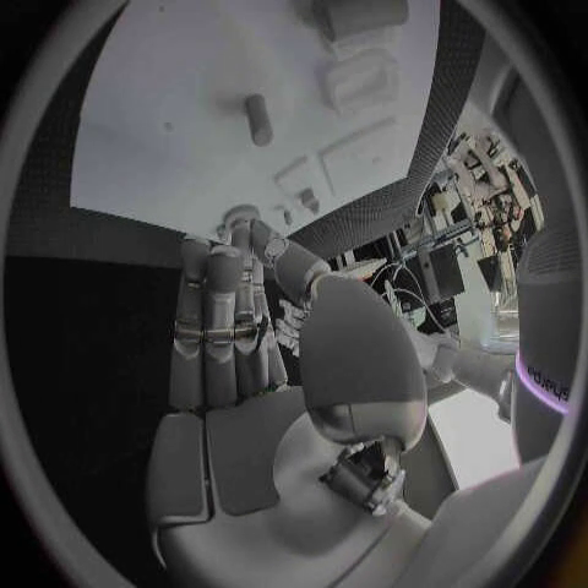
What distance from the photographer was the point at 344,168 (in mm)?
222

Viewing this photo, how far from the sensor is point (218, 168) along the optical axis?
0.528ft

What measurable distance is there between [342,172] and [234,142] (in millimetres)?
170

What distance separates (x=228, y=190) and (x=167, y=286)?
0.778ft

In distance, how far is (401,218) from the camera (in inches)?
20.11

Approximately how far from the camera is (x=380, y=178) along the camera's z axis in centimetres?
26.3

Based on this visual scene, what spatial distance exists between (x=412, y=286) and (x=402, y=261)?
19.7cm

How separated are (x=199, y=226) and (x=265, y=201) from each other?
0.378 ft

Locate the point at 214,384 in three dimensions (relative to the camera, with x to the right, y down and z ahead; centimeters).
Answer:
(-4.2, 4.1, 8.1)

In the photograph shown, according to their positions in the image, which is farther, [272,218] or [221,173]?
[272,218]

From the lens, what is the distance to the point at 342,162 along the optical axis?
0.681 feet

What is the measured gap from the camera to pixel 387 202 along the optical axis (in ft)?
1.24

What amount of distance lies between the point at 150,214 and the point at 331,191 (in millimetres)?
298

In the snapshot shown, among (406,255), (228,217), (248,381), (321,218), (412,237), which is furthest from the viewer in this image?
(412,237)

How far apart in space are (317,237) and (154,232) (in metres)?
0.41

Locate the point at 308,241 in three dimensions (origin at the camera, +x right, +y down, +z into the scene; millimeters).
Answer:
(54, -127, 487)

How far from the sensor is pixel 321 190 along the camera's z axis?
0.27 meters

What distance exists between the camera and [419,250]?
3.535ft

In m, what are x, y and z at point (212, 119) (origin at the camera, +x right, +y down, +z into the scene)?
(-0.071, -0.128, 0.107)

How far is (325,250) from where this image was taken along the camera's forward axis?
2.027 feet

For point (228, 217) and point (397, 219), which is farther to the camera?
point (397, 219)

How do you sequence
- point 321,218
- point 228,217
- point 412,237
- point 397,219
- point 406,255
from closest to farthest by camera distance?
point 228,217 → point 321,218 → point 397,219 → point 406,255 → point 412,237

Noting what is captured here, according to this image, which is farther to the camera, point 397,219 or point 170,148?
point 397,219
